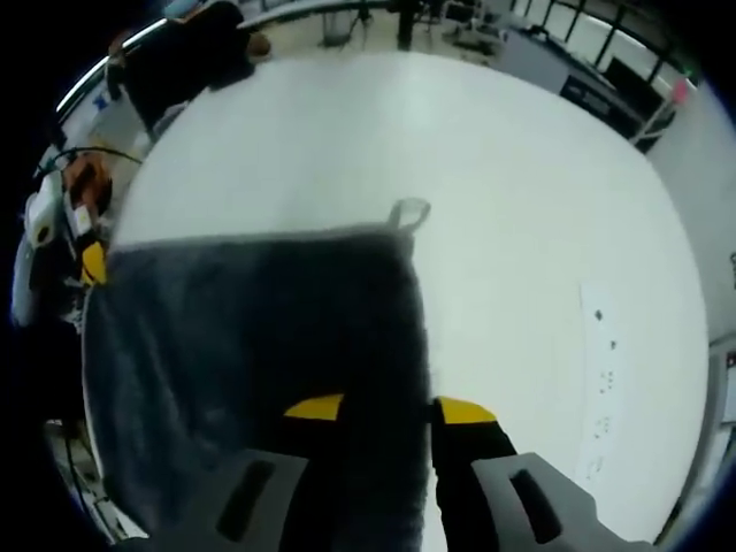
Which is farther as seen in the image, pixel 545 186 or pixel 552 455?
pixel 545 186

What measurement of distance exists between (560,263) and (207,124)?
439 millimetres

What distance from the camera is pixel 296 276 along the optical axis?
137 mm

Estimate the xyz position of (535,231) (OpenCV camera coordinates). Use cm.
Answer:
(12.4, -4.5, 16.8)

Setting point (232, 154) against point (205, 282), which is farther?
point (232, 154)

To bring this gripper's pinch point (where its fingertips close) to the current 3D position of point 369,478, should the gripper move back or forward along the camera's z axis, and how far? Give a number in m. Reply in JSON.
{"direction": "back", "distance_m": 0.028}

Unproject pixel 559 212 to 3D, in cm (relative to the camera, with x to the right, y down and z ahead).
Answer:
(16.6, -7.0, 17.7)

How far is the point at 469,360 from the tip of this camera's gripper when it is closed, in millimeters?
43

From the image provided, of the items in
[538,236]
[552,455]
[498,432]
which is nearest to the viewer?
[498,432]

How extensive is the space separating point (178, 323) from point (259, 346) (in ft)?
0.234

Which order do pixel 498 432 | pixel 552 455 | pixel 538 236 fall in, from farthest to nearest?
1. pixel 538 236
2. pixel 552 455
3. pixel 498 432

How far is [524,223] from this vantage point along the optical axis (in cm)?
17.0

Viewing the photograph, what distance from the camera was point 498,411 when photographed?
12.6 centimetres

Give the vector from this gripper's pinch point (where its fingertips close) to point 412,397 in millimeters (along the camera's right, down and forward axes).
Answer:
(4, 3, -9)

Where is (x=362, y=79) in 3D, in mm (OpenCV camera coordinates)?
(-27, -275, 238)

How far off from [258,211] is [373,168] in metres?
0.097

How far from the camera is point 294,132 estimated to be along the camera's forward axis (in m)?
0.196

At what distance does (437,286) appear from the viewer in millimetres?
150

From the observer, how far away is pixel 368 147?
7.40 inches

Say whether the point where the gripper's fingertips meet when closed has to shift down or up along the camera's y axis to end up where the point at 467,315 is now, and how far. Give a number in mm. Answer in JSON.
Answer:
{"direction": "up", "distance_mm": 37}

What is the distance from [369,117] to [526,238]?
0.187 meters

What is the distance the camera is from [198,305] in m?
0.129

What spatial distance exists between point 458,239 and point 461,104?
8.06 inches

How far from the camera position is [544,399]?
128mm

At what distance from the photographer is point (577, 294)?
0.500ft

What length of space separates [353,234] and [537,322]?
14.1cm
